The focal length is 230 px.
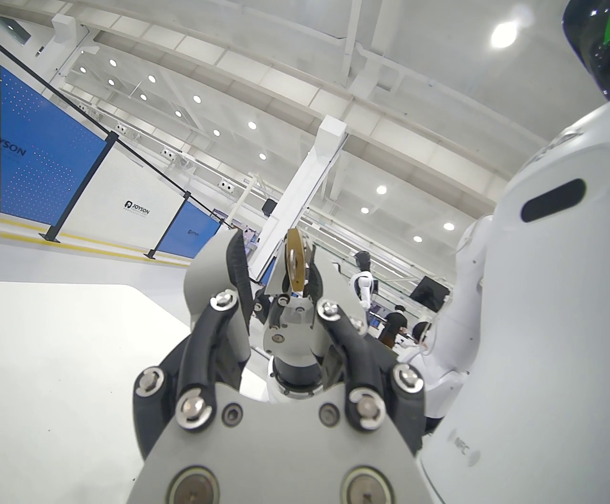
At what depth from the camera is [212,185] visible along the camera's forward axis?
7777mm

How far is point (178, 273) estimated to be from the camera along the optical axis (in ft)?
10.95

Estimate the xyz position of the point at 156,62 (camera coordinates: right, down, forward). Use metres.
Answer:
(-4.120, -5.962, 6.637)

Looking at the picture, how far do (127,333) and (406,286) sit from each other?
28.447 feet

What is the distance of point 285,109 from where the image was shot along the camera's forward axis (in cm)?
646.6

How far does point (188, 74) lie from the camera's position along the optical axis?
21.644ft

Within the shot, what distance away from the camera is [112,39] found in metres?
6.72

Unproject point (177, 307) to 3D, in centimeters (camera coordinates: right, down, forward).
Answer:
(-114.6, 53.8, 233.3)

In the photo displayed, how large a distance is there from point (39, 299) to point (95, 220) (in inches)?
97.45

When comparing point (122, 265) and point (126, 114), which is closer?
point (122, 265)

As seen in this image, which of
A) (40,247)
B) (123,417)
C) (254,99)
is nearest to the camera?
(123,417)

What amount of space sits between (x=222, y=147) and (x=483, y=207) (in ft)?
27.84

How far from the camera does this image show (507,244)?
23.2cm

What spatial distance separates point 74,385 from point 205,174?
8.47 m

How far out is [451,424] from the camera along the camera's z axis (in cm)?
19.9

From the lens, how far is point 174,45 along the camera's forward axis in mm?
6248

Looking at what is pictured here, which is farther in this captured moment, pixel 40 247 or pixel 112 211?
pixel 112 211

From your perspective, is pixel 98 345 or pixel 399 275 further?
pixel 399 275

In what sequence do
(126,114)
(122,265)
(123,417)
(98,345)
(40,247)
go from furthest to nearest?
(126,114) > (122,265) > (40,247) > (98,345) > (123,417)

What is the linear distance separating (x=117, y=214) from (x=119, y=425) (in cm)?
286.8

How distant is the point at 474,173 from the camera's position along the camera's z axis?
5754 millimetres

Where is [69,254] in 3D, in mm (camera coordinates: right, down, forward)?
(-1906, -3, 1876)

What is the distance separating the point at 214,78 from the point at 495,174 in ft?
27.59
